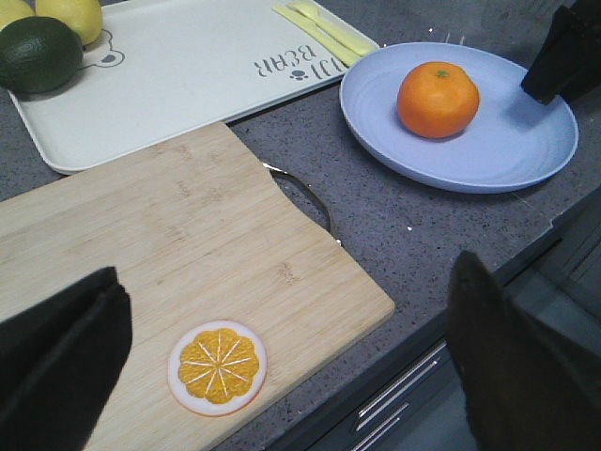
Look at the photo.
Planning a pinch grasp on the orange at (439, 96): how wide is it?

The orange at (439, 96): about 7.3 centimetres.

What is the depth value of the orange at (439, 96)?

Around 41.3 centimetres.

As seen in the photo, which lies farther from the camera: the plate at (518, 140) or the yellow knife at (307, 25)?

The yellow knife, I'd say.

